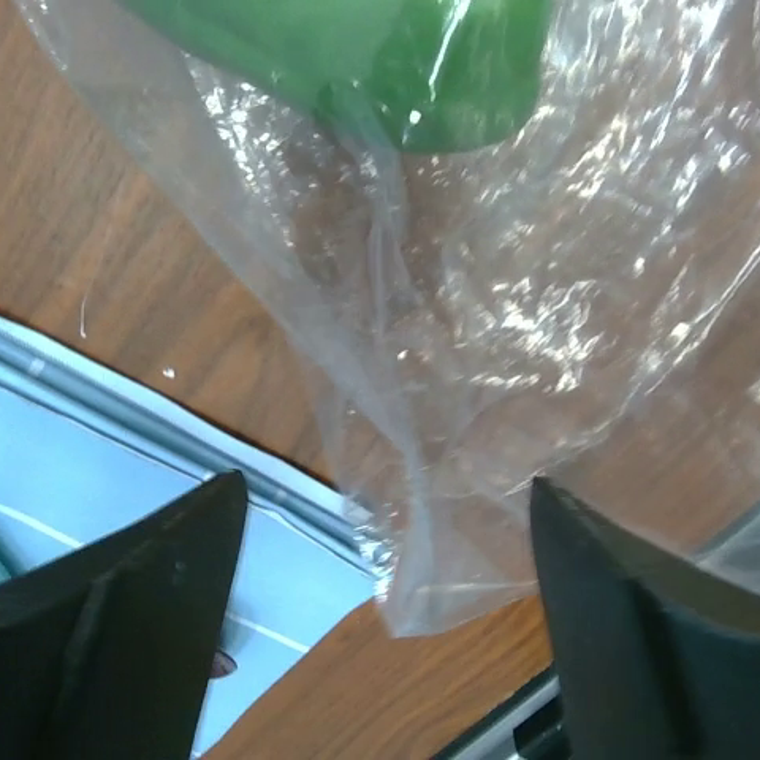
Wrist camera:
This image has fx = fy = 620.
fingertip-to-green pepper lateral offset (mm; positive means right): 13
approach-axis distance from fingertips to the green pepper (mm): 76
